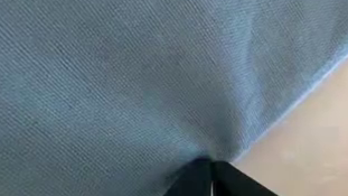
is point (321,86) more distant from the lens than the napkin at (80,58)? yes
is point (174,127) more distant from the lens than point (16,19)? yes
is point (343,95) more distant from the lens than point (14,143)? yes
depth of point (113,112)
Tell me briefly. Depth: 9.2 centimetres.
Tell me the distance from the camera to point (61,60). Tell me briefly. About 8.5 centimetres from the camera.
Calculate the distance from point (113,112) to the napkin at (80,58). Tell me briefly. Roughly 1.6 centimetres in a straight line.
